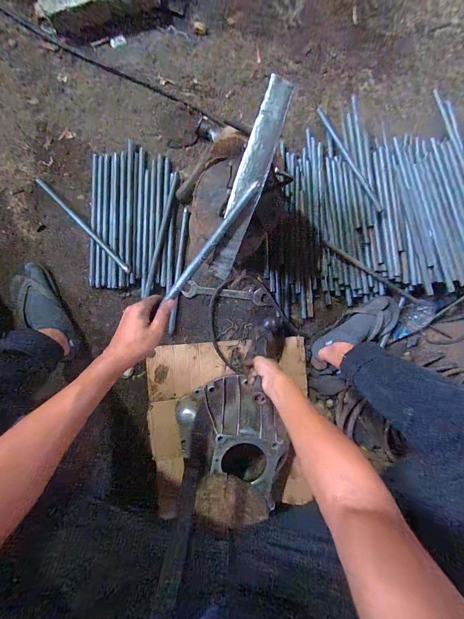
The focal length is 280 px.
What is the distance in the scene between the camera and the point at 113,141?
2.372 feet

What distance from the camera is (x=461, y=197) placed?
2.314 ft

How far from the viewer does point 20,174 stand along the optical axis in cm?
71.2

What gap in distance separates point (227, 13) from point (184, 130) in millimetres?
332

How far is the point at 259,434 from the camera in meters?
0.656

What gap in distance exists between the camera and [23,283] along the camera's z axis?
67.3 cm

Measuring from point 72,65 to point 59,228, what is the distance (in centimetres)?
41.2

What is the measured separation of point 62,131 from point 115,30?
0.282 metres

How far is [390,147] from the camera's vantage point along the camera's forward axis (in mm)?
730

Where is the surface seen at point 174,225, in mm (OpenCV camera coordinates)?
(-152, -222, 746)

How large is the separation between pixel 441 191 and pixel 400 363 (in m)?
0.478

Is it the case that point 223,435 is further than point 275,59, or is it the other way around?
point 275,59

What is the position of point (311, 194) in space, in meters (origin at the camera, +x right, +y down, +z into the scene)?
(0.209, -0.304, 0.739)

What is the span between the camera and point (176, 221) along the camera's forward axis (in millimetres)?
745

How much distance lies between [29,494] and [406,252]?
0.861 meters

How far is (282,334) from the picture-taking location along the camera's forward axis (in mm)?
792

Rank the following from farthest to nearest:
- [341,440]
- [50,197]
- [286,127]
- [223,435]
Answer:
[286,127]
[50,197]
[223,435]
[341,440]

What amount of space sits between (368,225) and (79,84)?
0.827m

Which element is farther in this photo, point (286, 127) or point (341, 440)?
point (286, 127)

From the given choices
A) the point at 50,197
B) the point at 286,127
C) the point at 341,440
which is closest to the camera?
the point at 341,440

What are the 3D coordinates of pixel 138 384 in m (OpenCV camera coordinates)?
(-0.259, 0.206, 0.774)

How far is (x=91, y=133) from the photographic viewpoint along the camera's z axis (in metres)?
0.719

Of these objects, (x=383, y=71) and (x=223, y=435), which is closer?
(x=223, y=435)
